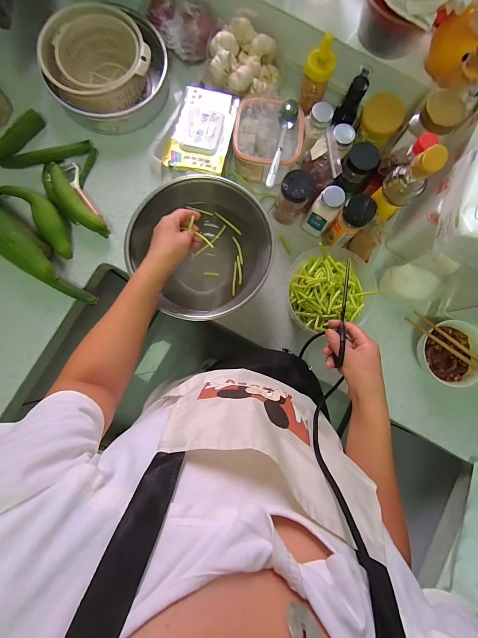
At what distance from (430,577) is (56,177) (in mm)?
1109

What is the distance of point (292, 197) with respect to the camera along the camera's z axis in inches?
20.57

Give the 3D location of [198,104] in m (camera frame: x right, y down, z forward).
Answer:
(-0.082, -0.437, 0.577)

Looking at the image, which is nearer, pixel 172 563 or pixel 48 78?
pixel 172 563

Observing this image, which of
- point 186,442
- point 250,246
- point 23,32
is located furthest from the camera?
point 23,32

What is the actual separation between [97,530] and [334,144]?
2.045 ft

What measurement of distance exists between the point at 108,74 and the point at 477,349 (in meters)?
0.988

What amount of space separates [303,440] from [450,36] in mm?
724

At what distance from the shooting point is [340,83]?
62.8 centimetres

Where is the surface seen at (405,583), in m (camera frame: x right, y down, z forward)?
(0.122, 0.193, 0.207)

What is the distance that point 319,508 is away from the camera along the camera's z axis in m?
0.219

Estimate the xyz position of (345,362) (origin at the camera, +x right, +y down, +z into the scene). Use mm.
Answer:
(156, 63, 412)

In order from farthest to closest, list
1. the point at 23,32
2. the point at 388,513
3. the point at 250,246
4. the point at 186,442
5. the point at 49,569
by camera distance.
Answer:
the point at 23,32, the point at 250,246, the point at 388,513, the point at 186,442, the point at 49,569

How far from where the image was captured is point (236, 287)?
0.539m

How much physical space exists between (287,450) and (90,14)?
0.863 metres

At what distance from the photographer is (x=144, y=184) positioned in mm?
631

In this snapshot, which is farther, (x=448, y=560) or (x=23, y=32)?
(x=23, y=32)

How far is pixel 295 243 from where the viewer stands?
0.640m

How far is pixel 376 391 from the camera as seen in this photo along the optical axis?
384mm

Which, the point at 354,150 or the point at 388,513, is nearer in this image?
the point at 388,513

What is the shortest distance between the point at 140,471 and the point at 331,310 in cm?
42.0

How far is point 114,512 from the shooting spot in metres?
0.169

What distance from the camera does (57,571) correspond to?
0.139 meters
